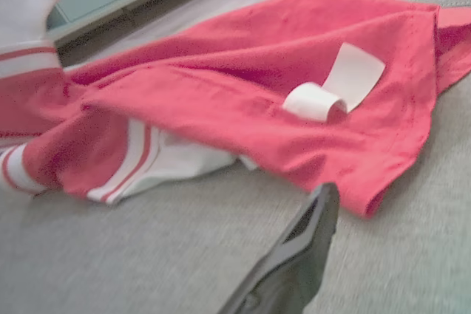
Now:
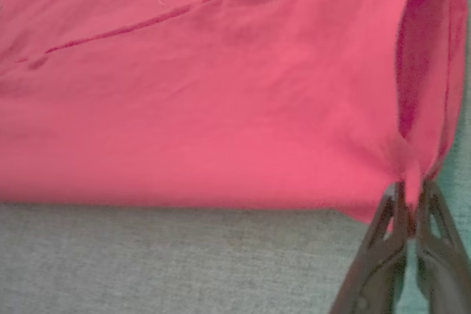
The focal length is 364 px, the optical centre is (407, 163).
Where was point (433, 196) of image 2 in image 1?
on the gripper
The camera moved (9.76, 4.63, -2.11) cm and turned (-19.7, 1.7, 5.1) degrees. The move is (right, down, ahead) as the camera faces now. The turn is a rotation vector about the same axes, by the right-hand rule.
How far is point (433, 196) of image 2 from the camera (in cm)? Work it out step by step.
In image 1: it moves with the camera, so can't triangulate
Depth by eye ~ 9.2 cm
